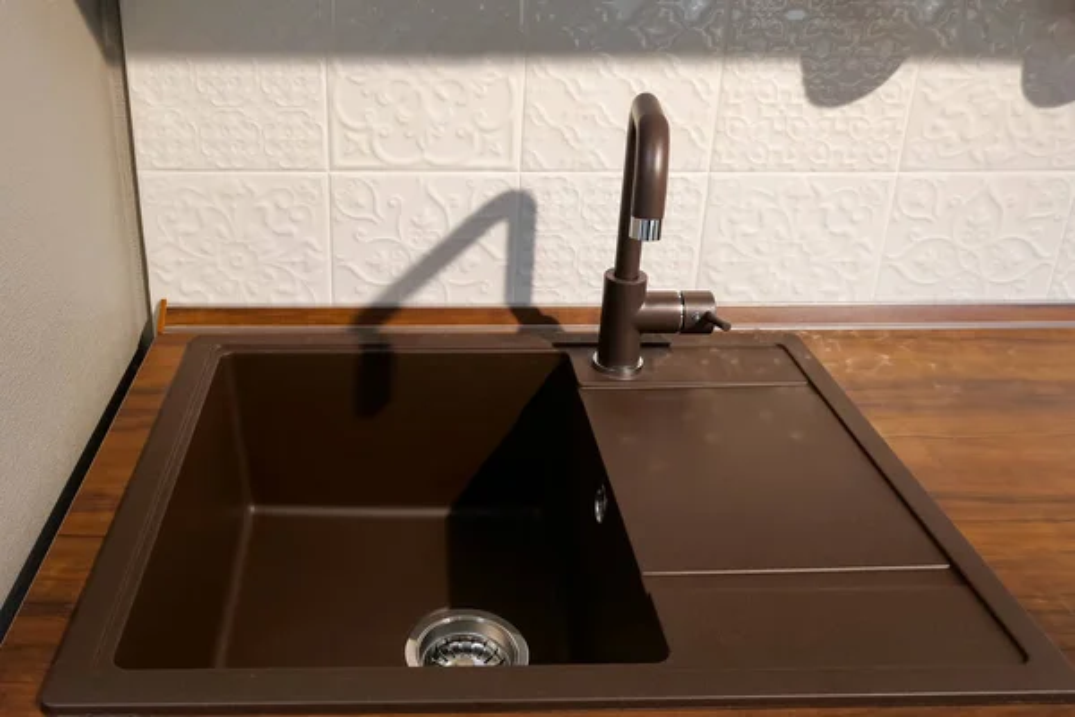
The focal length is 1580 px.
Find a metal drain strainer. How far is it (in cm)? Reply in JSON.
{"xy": [464, 640], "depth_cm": 140.6}
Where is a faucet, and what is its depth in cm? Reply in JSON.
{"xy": [629, 241], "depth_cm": 139.4}
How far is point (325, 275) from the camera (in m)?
1.548
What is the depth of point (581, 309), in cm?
158.1
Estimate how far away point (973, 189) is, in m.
1.569
